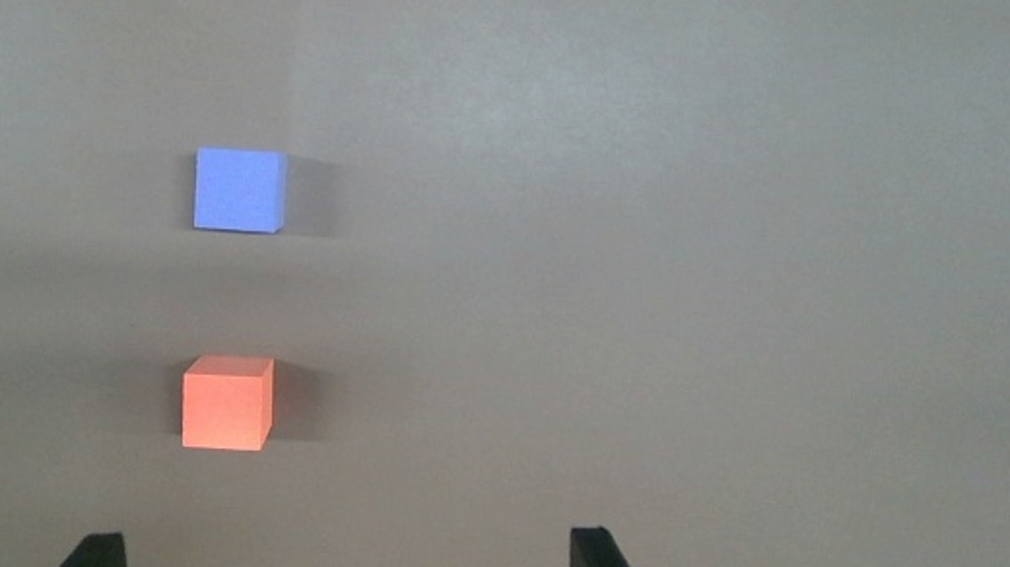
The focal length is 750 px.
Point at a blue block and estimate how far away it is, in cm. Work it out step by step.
Pixel: (241, 183)
Edges: (197, 187), (284, 193)
Apparent size = sqrt((284 - 197)^2 + (193 - 187)^2) = 87 px
Physical size: about 6.6 cm
Distance from the camera = focal length * physical size / apparent size = 750 * 6.6 / 87 = 56.9 cm
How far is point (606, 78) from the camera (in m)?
0.616
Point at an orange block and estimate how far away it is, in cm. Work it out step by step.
Pixel: (228, 391)
Edges: (228, 356), (228, 449)
Apparent size = 449 - 356 = 93 px
Physical size: about 7.6 cm
Distance from the camera = focal length * physical size / apparent size = 750 * 7.6 / 93 = 61.3 cm
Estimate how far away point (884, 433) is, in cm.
66.2
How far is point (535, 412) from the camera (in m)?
0.658
